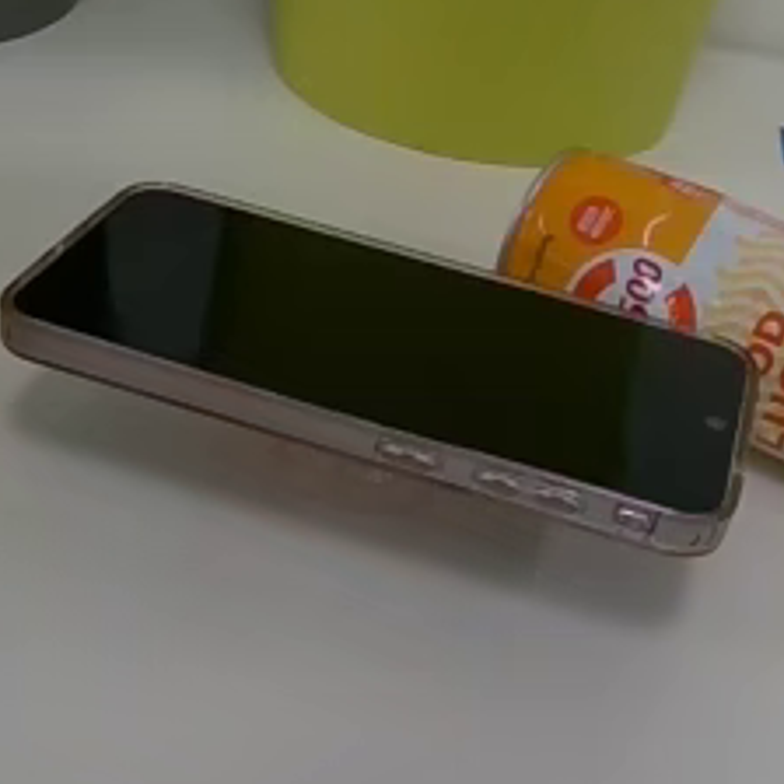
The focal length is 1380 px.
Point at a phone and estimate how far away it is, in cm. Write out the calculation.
Location: (540, 400)
Endpoints: (43, 257), (741, 461)
Apparent size = sqrt((741 - 43)**2 + (461 - 257)**2) = 727 px
Real size ~ 16.2 cm
Distance = focal length * real size / apparent size = 1380 * 16.2 / 727 = 30.8 cm
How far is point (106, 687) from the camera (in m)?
0.266
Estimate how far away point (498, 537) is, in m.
0.320
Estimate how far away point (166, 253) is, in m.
0.324
